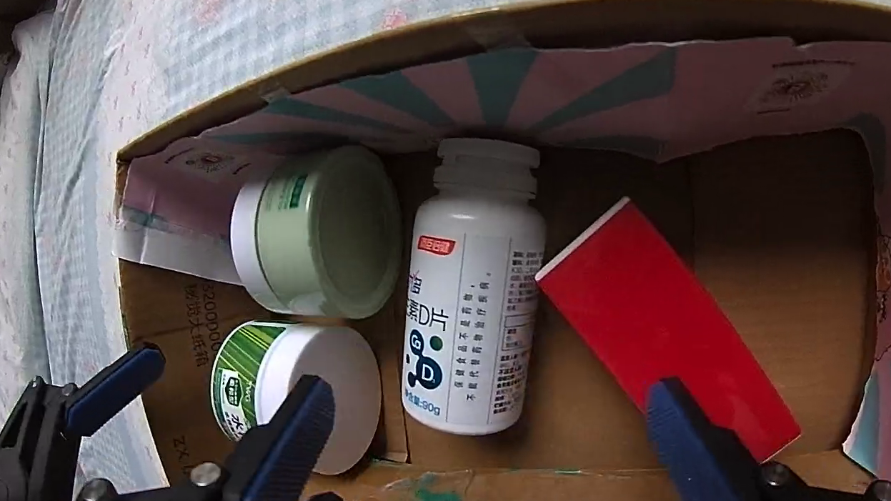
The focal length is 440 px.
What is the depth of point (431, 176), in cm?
18.7
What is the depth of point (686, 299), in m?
0.12
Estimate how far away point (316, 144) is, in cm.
15.2
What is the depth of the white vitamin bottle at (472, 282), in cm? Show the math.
Actual span ≈ 10.6 cm
Endpoints: (455, 434), (490, 139)
Apparent span = √((490 − 455)² + (434 − 139)²) = 297 px
Distance from the camera = focal length × actual span / apparent span = 440 × 10.6 / 297 = 15.7 cm
